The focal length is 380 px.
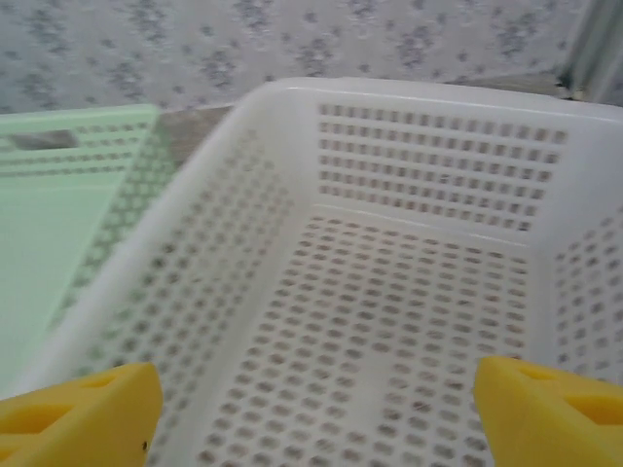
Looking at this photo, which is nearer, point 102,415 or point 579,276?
point 102,415

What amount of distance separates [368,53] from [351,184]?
218mm

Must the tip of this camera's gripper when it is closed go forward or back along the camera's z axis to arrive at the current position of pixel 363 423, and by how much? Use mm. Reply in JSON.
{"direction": "forward", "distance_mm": 128}

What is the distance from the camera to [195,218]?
0.748 ft

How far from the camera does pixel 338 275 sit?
0.939 ft

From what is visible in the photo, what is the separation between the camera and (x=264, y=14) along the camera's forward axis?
16.02 inches

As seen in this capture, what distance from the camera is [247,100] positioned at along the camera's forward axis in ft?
0.886

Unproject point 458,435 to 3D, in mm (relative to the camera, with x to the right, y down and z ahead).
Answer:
(82, 114, 212)

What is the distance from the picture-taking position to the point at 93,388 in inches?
3.03

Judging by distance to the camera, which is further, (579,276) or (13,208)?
(13,208)

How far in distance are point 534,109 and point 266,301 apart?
217 mm

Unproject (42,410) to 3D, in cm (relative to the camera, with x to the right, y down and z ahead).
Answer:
(-5.1, 3.3, 7.1)

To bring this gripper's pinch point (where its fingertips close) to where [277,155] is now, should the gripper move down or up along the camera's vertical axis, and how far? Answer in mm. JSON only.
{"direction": "up", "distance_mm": 95}

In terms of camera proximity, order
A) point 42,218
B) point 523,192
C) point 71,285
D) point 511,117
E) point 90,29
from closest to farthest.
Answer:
point 71,285 < point 511,117 < point 523,192 < point 42,218 < point 90,29

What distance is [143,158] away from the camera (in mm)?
294

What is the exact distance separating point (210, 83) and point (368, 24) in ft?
0.653

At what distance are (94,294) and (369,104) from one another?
206mm

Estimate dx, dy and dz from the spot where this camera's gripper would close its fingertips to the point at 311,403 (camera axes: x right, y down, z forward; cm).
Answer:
(-0.2, 6.9, 13.9)

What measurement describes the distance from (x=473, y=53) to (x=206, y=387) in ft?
1.477

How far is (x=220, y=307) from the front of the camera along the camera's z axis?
0.813 ft

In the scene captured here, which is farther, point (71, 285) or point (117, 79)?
point (117, 79)

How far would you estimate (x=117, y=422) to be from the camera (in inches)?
2.98

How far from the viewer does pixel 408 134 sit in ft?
0.883

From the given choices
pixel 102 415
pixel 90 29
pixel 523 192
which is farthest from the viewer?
pixel 90 29

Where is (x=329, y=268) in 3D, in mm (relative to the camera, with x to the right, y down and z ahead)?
(13, 26, 291)

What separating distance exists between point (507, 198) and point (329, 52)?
0.917 feet

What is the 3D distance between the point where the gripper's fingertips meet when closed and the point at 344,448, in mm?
150
